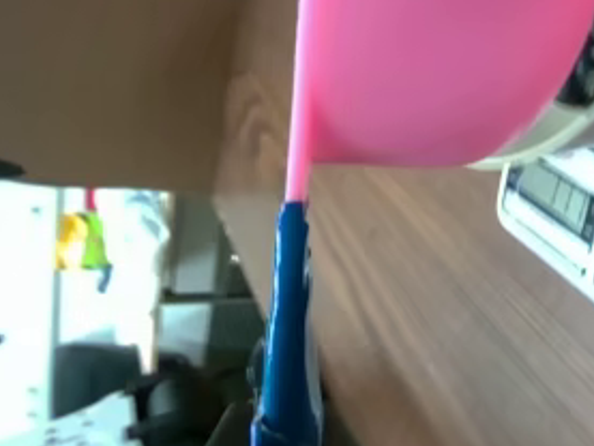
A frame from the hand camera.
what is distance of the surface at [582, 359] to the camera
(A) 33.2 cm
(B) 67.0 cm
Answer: A
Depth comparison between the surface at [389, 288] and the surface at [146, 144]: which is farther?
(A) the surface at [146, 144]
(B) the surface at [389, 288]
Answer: A
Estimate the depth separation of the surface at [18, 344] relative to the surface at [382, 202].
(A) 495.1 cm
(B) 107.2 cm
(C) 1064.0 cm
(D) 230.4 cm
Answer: D
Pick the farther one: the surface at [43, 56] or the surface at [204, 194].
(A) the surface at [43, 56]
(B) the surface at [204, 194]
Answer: B
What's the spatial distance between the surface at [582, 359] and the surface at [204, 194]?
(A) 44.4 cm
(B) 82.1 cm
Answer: B
